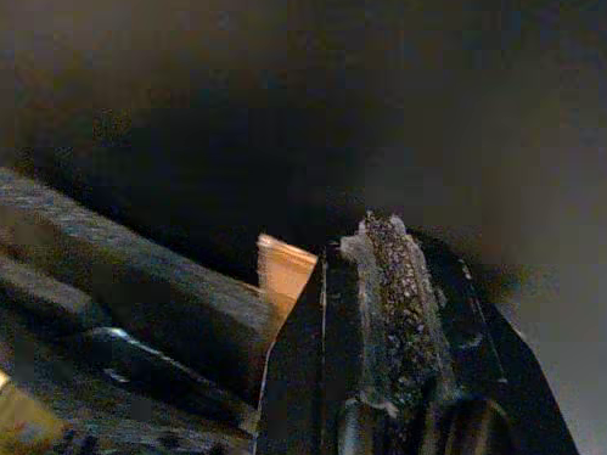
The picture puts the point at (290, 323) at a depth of seventy-four millimetres.
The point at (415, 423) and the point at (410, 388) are four millimetres apart.
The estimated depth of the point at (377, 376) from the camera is sixty-four millimetres.
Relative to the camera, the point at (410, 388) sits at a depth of sixty-four millimetres.
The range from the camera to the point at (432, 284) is seventy-six millimetres.
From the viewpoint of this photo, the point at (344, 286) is seventy-seven millimetres away.
